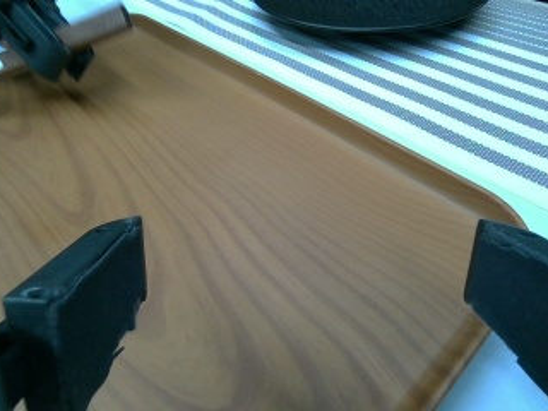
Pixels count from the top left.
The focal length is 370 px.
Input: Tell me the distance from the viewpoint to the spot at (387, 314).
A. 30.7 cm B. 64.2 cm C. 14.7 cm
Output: C
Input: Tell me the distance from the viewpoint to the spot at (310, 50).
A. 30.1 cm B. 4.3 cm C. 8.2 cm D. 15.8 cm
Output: A
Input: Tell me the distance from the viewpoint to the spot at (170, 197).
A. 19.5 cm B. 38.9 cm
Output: A
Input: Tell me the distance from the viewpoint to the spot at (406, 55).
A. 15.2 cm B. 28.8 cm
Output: B
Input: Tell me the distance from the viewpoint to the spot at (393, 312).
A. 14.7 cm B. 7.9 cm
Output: A
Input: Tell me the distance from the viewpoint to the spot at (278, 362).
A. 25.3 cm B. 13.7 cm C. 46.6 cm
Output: B
